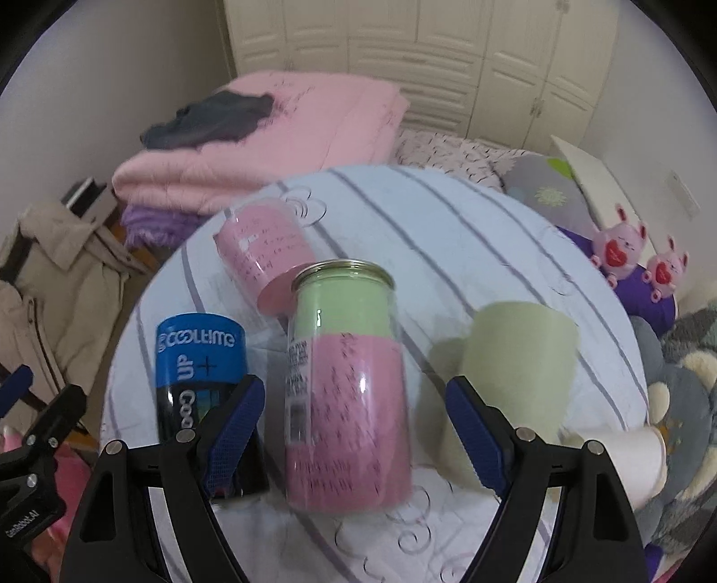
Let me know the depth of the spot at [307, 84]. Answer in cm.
~84.4 cm
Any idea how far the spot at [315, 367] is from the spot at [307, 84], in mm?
~1195 mm
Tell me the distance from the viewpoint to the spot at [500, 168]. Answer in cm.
~95.0 cm
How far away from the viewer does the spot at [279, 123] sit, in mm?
~691 mm
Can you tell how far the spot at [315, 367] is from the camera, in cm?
~12.6 cm
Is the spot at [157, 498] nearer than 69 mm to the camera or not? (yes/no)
no
